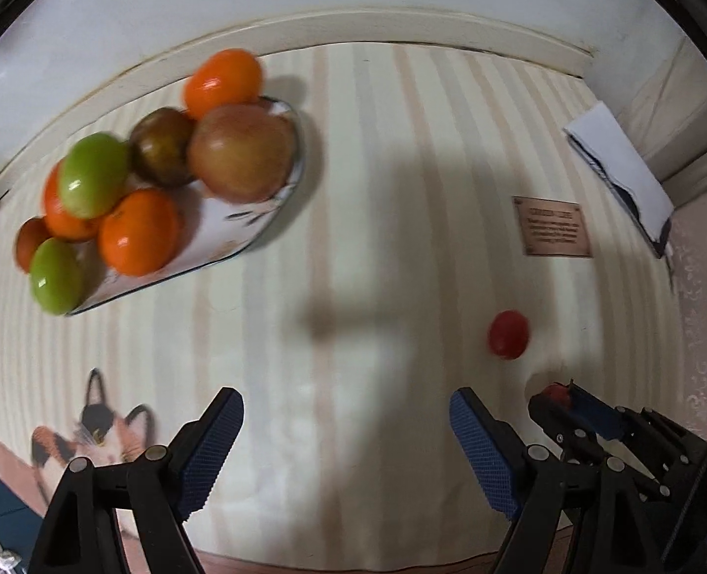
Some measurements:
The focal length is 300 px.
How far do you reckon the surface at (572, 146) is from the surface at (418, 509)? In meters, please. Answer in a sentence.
A straight line from the surface at (572, 146) to the surface at (418, 509) would be 0.346 m long.

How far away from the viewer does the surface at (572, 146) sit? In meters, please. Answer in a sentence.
From where the picture was taken, the surface at (572, 146) is about 0.219 m away.

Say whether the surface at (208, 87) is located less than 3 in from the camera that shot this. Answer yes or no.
no

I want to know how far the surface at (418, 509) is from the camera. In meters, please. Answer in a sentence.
The camera sees the surface at (418, 509) at a depth of 0.162 m.

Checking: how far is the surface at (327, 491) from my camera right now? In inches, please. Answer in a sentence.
The surface at (327, 491) appears at a camera distance of 6.6 in.

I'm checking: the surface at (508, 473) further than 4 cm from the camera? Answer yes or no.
yes

